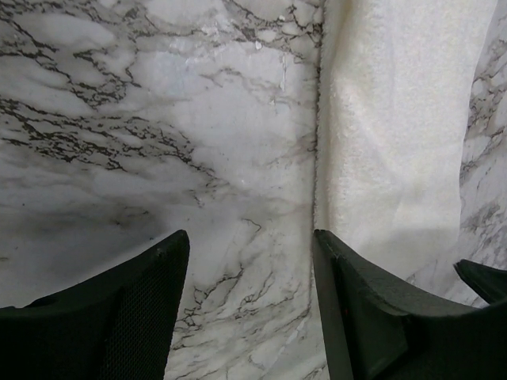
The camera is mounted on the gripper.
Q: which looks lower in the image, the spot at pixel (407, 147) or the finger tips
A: The finger tips
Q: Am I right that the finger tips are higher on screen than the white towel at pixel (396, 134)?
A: No
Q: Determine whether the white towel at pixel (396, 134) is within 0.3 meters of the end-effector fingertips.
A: Yes
